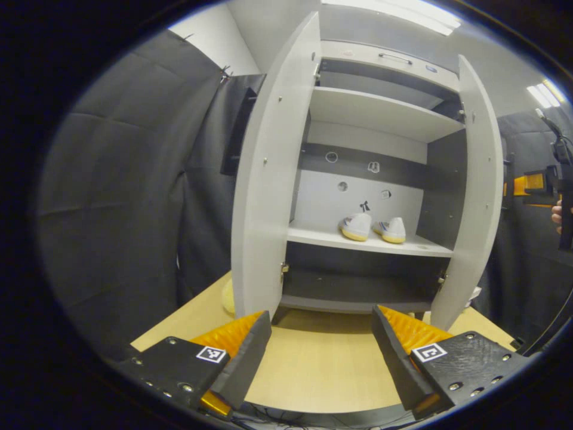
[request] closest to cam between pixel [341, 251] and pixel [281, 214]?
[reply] pixel [281, 214]
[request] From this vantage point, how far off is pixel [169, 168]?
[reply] Roughly 910 mm from the viewpoint.
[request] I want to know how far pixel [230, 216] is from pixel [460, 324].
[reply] My estimate is 1344 mm.
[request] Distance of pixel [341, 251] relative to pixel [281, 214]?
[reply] Around 472 mm.
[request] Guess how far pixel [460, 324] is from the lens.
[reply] Depth: 415 mm.
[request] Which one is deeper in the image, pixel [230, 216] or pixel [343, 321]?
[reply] Pixel [230, 216] is farther.
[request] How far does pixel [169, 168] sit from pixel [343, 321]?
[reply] Approximately 1193 mm.
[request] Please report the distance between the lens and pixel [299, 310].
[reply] 651 mm or so.
